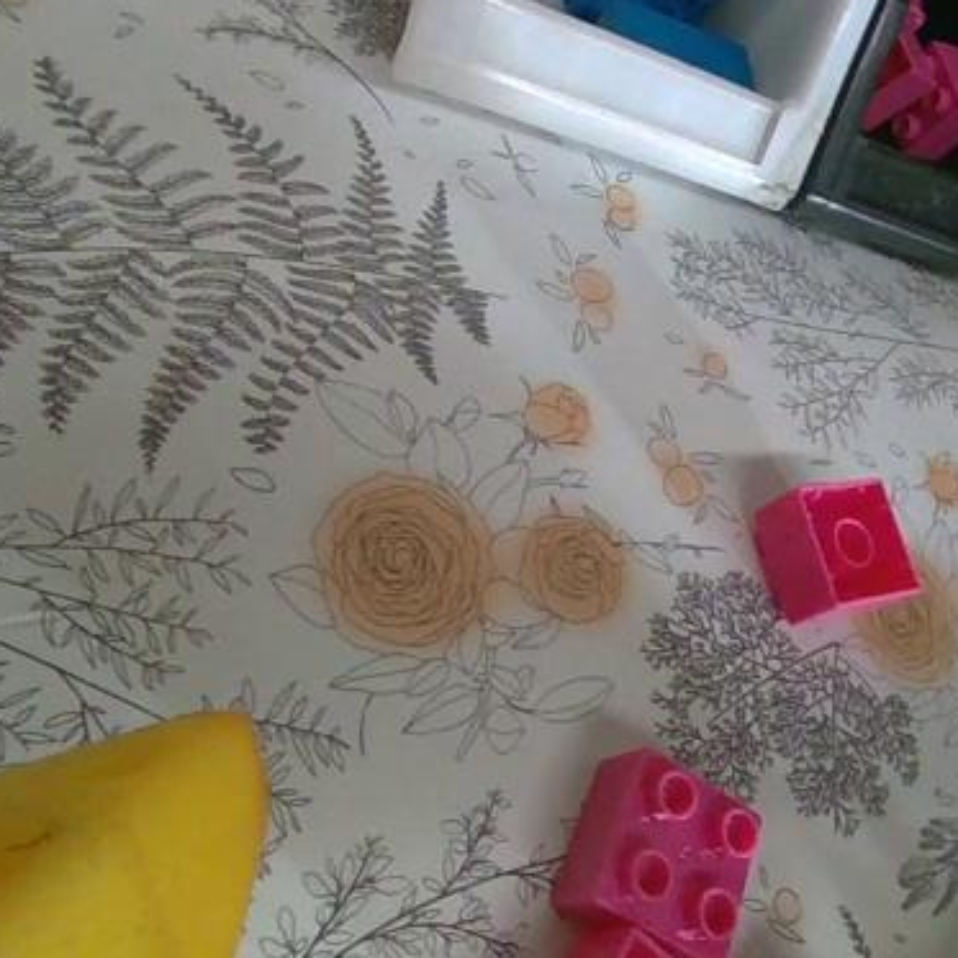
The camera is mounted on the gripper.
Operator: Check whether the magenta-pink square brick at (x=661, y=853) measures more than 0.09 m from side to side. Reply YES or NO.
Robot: NO
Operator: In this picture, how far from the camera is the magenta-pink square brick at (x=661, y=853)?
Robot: The camera is 19.0 cm from the magenta-pink square brick at (x=661, y=853).
